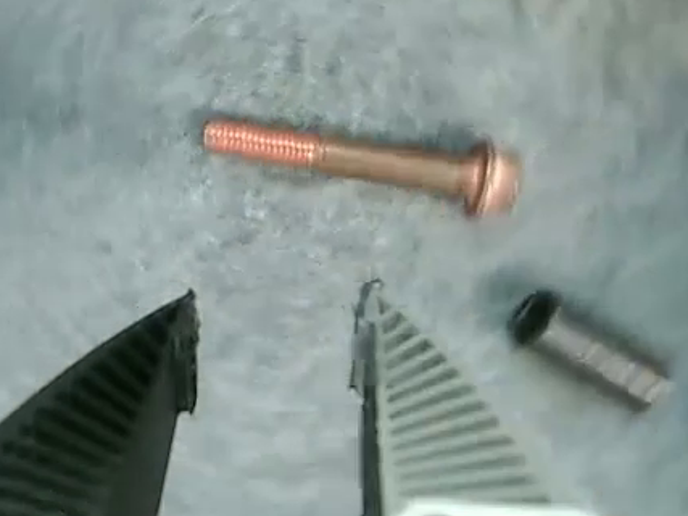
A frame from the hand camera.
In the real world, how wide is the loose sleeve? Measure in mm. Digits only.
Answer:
14
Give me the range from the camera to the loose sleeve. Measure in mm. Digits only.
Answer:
175
